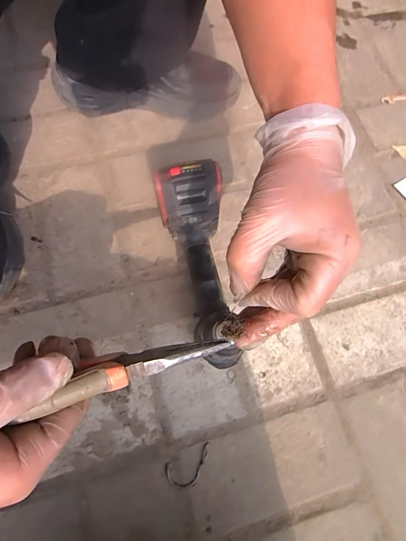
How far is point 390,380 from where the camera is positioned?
0.406m

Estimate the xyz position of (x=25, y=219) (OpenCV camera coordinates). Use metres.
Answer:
(-0.239, -0.068, 0.453)

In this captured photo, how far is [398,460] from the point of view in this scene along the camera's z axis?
377 mm

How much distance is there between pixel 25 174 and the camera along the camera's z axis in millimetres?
478

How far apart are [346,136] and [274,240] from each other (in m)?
0.086

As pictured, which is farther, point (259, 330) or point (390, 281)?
point (390, 281)

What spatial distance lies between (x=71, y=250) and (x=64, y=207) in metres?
0.066

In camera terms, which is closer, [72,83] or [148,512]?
[148,512]

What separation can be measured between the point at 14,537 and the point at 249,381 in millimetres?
286

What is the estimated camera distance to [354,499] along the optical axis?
1.194 ft

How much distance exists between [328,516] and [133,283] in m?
0.338

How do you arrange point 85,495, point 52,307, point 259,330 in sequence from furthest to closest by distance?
point 52,307 → point 85,495 → point 259,330

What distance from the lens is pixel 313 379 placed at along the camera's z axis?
0.403 meters

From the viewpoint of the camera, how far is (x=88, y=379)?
0.193m

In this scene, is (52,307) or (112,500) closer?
(112,500)

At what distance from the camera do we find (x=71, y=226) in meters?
0.453

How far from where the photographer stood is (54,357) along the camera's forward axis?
0.599 ft

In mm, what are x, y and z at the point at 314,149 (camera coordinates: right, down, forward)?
(68, -74, 205)

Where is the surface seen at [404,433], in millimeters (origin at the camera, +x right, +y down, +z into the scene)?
(231, 186, 387)

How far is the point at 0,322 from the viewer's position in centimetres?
40.8

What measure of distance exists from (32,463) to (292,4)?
297mm

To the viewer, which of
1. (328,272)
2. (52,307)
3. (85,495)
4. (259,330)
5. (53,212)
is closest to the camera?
(328,272)

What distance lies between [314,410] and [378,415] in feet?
0.241
